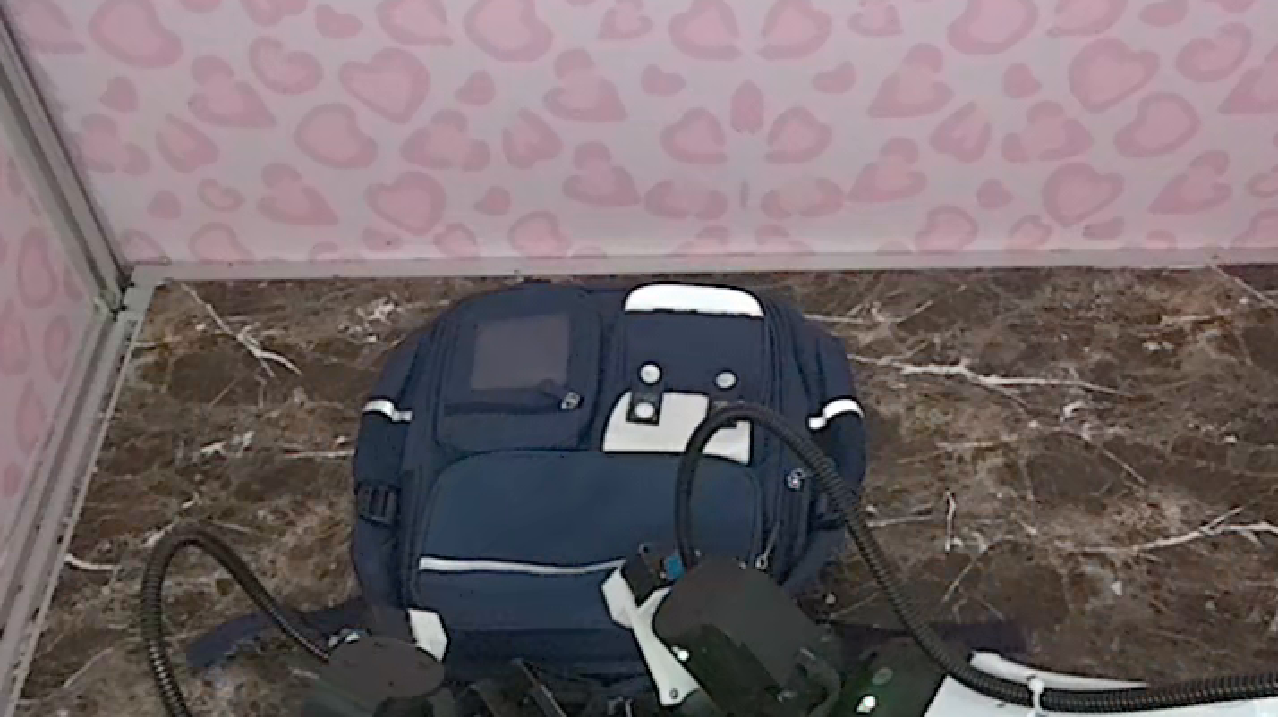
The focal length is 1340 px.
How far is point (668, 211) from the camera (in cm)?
122.5
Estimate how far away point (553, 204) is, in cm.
121.9
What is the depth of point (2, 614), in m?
1.058
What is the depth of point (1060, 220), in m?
1.248
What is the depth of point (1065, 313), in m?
1.199
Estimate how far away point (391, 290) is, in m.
1.223
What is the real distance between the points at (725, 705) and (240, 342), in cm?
67.2
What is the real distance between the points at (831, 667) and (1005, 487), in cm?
44.4
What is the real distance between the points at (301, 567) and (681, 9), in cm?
53.1
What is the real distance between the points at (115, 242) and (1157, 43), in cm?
94.1
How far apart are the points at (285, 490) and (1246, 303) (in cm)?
85.1
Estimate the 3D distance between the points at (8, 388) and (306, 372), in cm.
24.2
